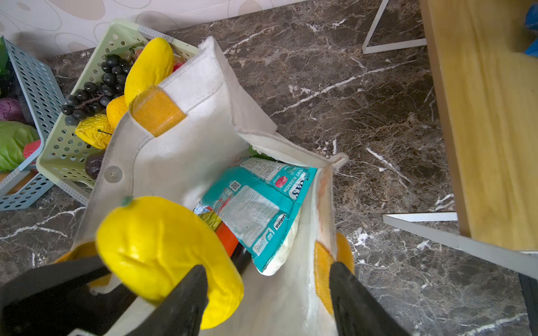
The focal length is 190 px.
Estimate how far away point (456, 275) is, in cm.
28.2
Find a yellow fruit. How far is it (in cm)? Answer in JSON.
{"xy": [154, 239], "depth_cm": 9.7}
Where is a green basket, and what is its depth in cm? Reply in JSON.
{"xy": [62, 158], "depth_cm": 35.7}
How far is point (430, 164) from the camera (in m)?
0.31
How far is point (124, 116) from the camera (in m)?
0.17
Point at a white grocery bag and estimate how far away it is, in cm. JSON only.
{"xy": [171, 166], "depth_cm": 21.3}
